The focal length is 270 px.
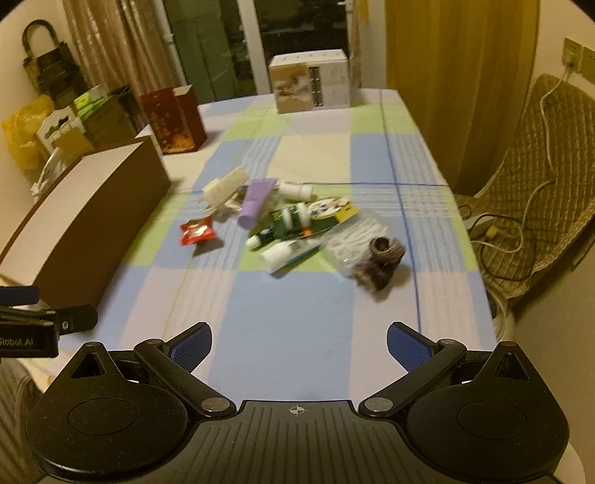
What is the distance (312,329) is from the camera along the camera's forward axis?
299mm

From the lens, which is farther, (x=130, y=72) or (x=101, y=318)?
(x=130, y=72)

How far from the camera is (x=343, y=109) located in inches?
24.42

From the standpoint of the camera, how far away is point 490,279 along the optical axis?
639mm

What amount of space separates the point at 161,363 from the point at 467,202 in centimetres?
101.3

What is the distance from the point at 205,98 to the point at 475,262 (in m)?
2.746

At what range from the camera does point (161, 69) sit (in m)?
1.367

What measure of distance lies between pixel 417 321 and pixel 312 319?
119mm

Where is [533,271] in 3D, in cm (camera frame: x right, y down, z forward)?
(62.7, 3.8, 53.4)

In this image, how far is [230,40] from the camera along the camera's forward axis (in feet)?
8.070

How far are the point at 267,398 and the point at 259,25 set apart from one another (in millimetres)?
1918

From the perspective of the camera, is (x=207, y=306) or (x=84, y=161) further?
(x=84, y=161)

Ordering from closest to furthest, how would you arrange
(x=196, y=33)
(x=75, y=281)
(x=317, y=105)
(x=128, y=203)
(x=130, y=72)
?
(x=75, y=281) → (x=128, y=203) → (x=317, y=105) → (x=130, y=72) → (x=196, y=33)

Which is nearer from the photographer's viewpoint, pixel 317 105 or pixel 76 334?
pixel 76 334

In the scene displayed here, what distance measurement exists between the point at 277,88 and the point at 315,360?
0.605 meters

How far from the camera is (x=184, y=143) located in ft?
1.863

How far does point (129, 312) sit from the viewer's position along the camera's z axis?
1.112 feet

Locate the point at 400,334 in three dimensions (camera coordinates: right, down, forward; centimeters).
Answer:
(4.7, 3.4, 11.4)

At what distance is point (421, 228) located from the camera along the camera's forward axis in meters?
0.364

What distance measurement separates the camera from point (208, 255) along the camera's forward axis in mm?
385

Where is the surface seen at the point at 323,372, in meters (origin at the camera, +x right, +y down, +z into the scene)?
(0.028, 0.118, 0.267)

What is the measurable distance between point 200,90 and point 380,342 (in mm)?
2705

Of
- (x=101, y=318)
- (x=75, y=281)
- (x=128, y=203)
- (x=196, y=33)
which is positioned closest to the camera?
(x=75, y=281)
